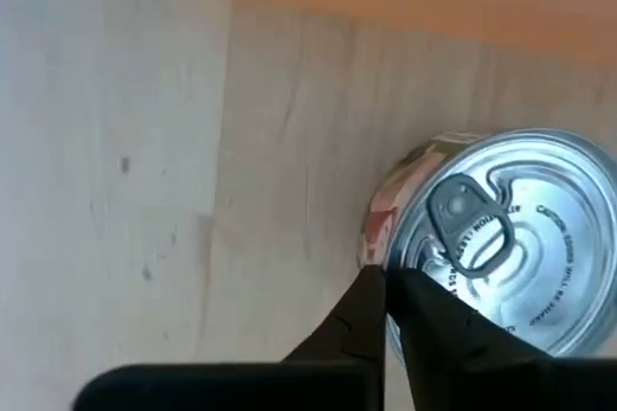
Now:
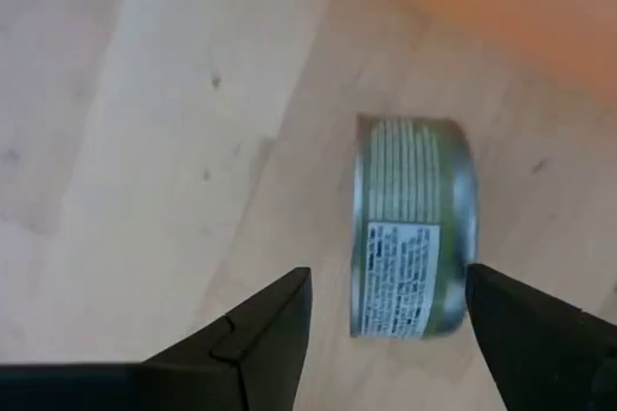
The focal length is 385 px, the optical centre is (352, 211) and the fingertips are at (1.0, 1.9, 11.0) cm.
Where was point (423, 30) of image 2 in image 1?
[352, 36]
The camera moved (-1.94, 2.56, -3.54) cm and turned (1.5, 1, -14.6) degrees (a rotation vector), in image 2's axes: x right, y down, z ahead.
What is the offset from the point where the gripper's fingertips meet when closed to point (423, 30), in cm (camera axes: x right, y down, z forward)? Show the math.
Same point in image 1: (352, 36)
Lens distortion: small
With the camera's turn undone = (352, 36) rotated by (-1.5, -1, 14.6) degrees = (388, 53)
Disparity in x = 388 - 423 = -35 px
Pixels from centre = 388 - 352 = 36 px
Depth = (focal length * move right - pixels from centre * move ahead) / disparity = (385 * (-1.94) - 36 * (-3.54)) / (-35) = (-746.9 - (-127.44)) / (-35) = -619.46 / (-35) = 17.7 cm
Right of the camera = (x - centre x) * depth / focal length = (423 - 352) * 17.7 / 385 = 3.3 cm
Down from the camera = (y - centre y) * depth / focal length = (30 - 211) * 17.7 / 385 = -8.3 cm
From the fingertips = (right, down, depth) - fingertips = (3.3, -8.3, 17.7) - (1.0, 1.9, 11.0) = (2.3, -10.2, 6.7) cm
Between the fingers? no
